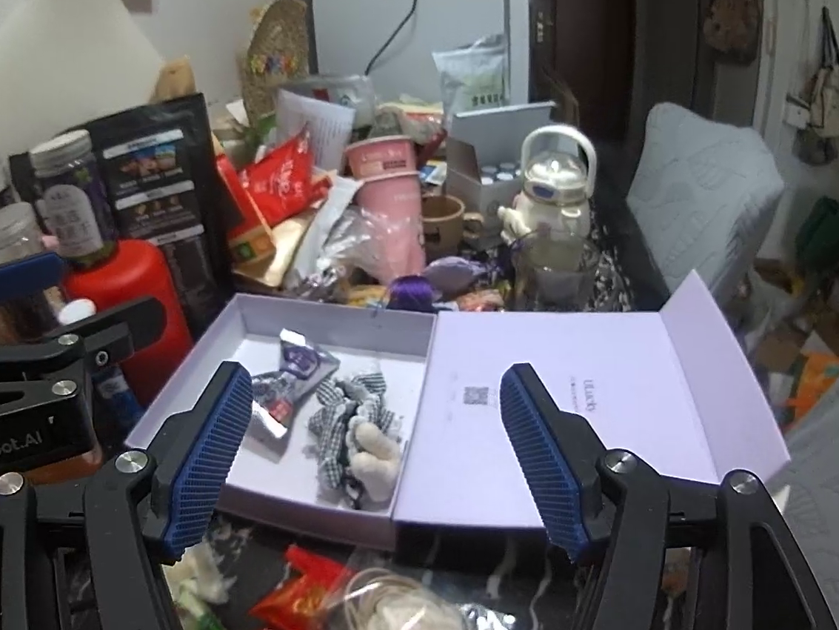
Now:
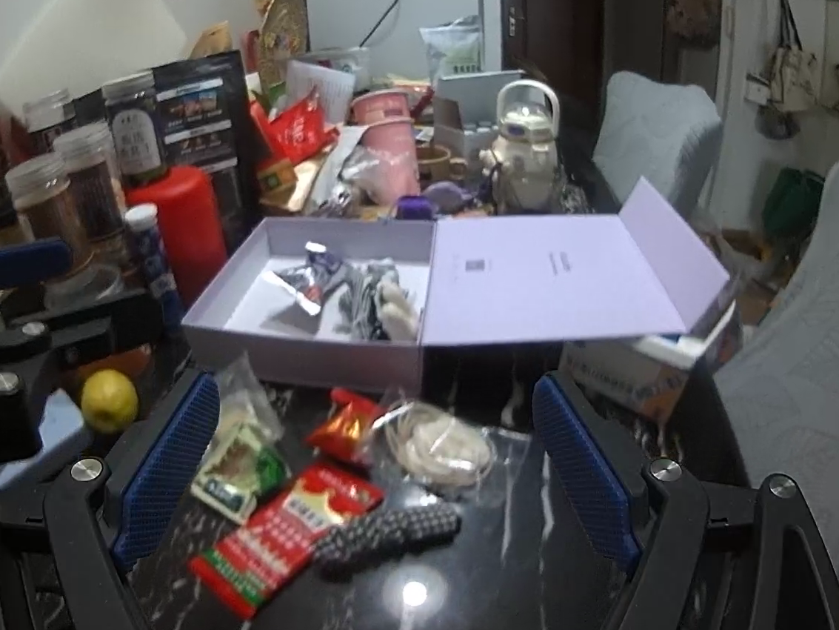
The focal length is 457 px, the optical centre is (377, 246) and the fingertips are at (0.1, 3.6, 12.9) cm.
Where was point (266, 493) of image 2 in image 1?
out of view
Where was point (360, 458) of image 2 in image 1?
out of view
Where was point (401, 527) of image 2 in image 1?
out of view
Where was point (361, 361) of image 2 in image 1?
[326, 520]
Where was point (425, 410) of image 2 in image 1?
[395, 582]
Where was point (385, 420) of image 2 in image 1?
[344, 598]
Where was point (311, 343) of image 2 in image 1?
[269, 495]
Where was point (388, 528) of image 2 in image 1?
out of view
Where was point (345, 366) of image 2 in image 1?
[308, 520]
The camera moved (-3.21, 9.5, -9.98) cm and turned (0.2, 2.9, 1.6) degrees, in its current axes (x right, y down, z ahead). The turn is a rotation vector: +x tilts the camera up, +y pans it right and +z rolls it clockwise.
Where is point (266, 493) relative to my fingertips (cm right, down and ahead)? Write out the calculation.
Match in image 1: out of view, so can't triangulate
Depth ~ 29.2 cm
Right of the camera ~ -8.1 cm
Down from the camera ~ 18.0 cm
From the fingertips = (right, down, depth) - fingertips = (-8.1, 18.0, 29.2) - (0.1, 3.6, 12.9) = (-8.2, 14.4, 16.3) cm
Would the fingertips close on that exact spot? no
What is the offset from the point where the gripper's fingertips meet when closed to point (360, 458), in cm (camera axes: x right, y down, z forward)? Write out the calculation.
Match in image 1: out of view, so can't triangulate
Depth ~ 30.1 cm
Right of the camera ~ -1.2 cm
Down from the camera ~ 15.1 cm
From the fingertips = (right, down, depth) - fingertips = (-1.2, 15.1, 30.1) - (0.1, 3.6, 12.9) = (-1.3, 11.5, 17.2) cm
Would the fingertips close on that exact spot? no
